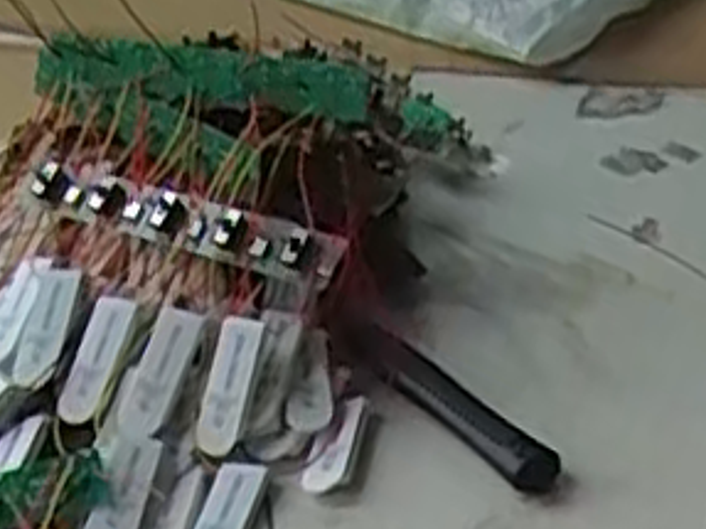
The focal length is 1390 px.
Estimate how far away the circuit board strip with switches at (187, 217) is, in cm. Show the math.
Opposite edges: (30, 178), (338, 265)
Actual size ≈ 14.9 cm
Apparent size = √((338 - 30)² + (265 - 178)²) = 320 px
Distance = focal length × actual size / apparent size = 1390 × 14.9 / 320 = 64.7 cm
